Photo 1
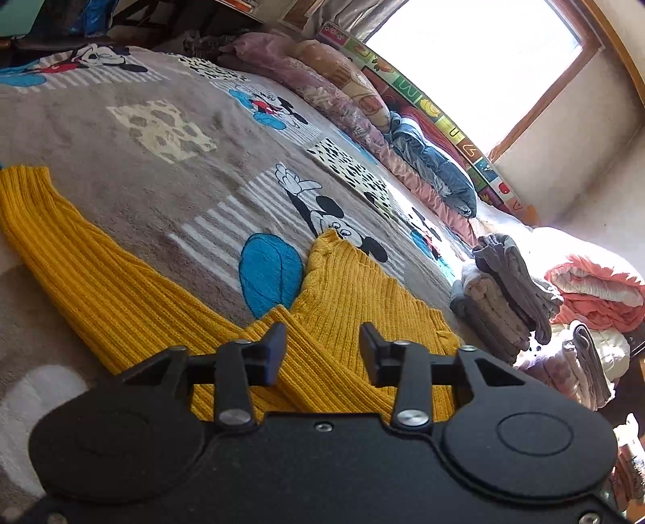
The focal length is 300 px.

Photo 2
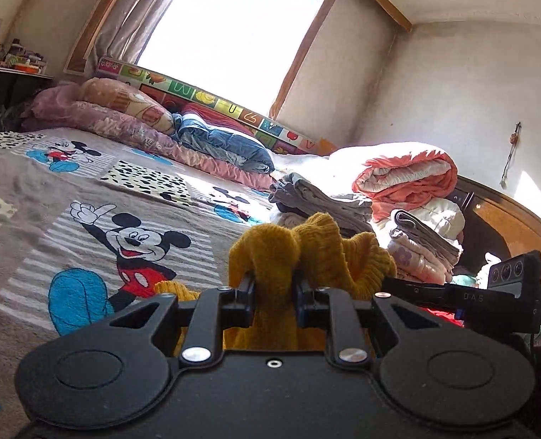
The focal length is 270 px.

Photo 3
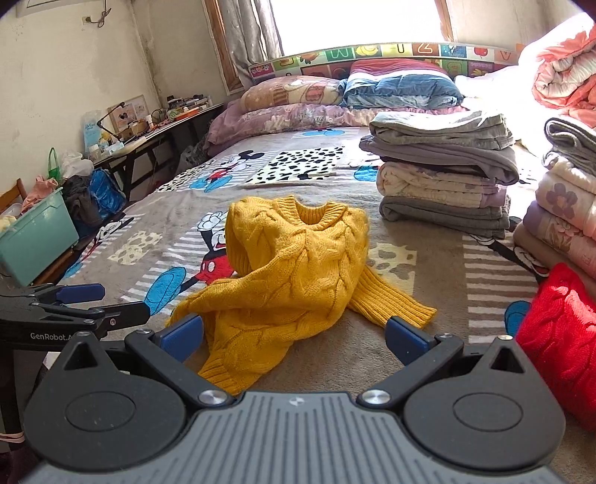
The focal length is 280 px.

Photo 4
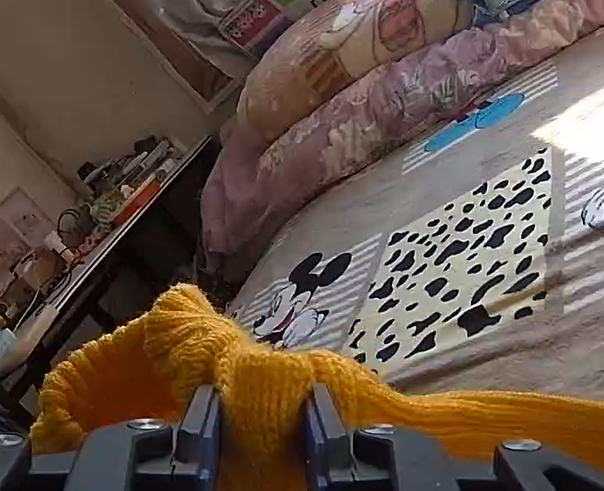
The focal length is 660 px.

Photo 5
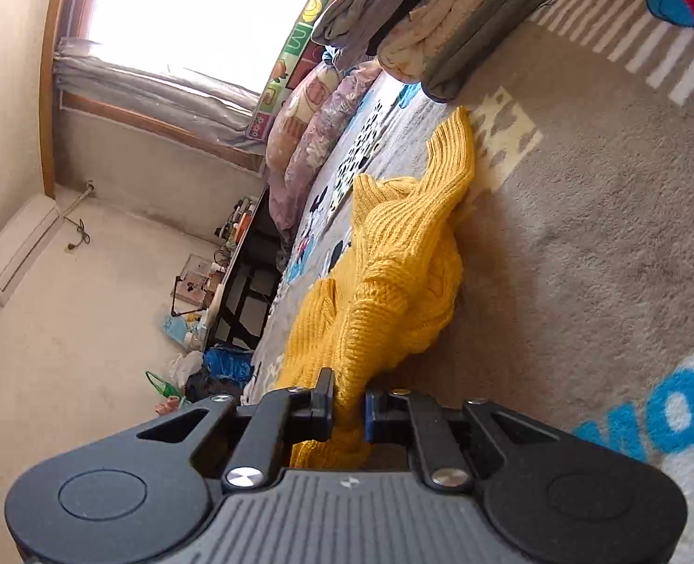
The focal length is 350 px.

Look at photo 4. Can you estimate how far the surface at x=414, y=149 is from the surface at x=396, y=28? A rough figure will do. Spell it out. twenty-five centimetres
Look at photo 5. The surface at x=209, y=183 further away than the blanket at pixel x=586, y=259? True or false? true
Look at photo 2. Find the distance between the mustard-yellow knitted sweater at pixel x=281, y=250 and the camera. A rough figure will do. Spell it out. thirteen centimetres
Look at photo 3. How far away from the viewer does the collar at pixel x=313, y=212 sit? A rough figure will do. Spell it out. forty-four centimetres
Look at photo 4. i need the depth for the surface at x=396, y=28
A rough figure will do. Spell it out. one hundred sixteen centimetres
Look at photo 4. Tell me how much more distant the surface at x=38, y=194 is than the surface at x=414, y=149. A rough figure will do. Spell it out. one hundred eleven centimetres
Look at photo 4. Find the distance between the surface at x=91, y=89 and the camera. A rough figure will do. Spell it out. two hundred two centimetres
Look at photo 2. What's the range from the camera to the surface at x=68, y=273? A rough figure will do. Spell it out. twenty-five centimetres
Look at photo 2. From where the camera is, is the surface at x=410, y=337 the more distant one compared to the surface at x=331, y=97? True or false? false
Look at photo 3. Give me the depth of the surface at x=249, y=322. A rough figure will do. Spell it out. thirty centimetres
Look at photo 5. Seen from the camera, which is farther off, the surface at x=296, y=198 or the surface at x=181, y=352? the surface at x=181, y=352
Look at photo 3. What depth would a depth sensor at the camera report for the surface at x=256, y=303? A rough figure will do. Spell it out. twenty-nine centimetres
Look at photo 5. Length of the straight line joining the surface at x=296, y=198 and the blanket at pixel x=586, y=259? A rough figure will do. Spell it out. one hundred forty-one centimetres
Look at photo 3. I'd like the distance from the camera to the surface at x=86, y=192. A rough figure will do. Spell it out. one hundred nine centimetres
